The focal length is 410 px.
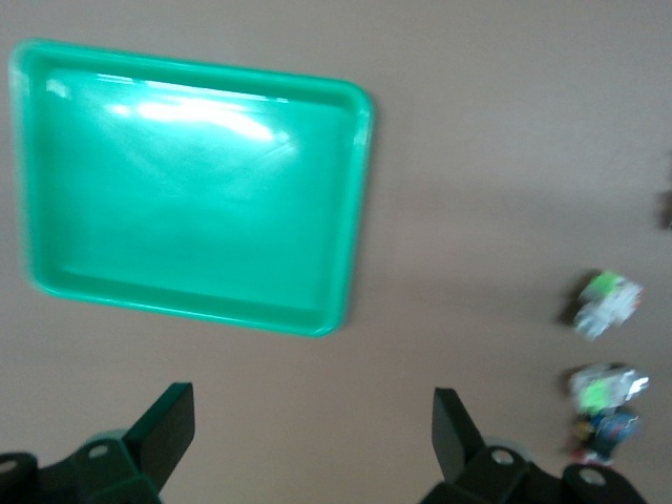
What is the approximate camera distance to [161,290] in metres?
0.441

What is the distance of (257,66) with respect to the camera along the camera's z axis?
0.384 metres

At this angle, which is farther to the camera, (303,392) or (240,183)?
(303,392)

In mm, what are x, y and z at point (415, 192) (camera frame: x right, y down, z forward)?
(76, -64, 406)

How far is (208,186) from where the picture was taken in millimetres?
414

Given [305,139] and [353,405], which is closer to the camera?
[305,139]

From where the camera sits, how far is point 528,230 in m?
0.411

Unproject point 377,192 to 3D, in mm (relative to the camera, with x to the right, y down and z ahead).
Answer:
(38, -64, 408)

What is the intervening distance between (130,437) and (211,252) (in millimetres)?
329

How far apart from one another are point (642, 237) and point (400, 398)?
0.303 meters

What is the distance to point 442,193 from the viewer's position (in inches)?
15.96

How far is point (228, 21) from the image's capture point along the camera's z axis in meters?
0.375

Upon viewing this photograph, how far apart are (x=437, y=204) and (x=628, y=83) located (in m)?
0.203

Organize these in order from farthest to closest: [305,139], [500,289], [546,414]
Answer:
[546,414], [500,289], [305,139]

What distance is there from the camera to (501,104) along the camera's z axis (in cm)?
38.2

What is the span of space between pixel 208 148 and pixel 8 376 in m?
0.373

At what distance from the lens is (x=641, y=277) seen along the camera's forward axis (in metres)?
0.419

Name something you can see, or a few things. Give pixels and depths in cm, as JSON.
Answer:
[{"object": "green tray", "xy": [198, 201], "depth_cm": 41.8}]
